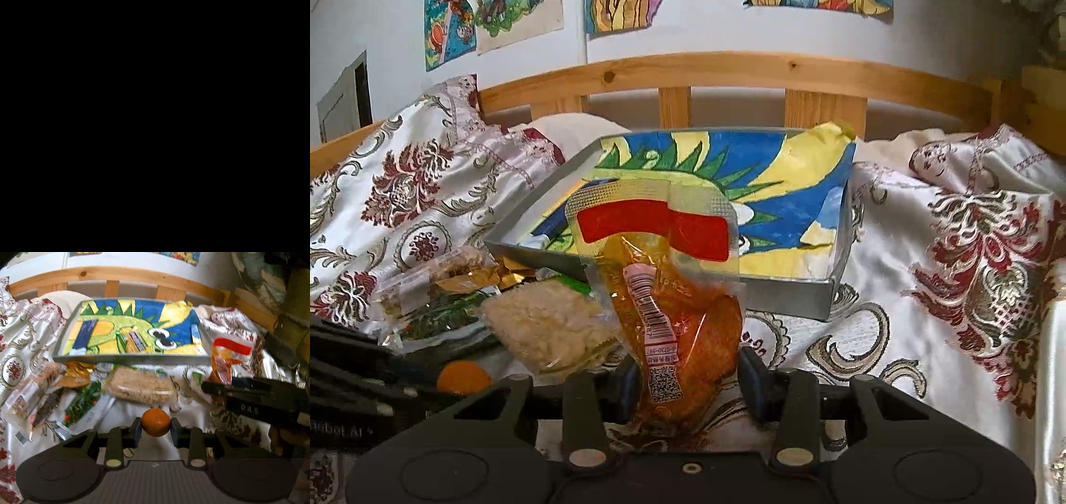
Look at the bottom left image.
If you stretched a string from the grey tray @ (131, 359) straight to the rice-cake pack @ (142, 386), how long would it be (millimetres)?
About 85 mm.

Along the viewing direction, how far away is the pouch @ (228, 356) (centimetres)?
About 17.6 cm.

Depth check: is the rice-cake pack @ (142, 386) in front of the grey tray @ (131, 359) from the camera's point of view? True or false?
True.

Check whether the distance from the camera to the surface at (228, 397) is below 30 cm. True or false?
True.

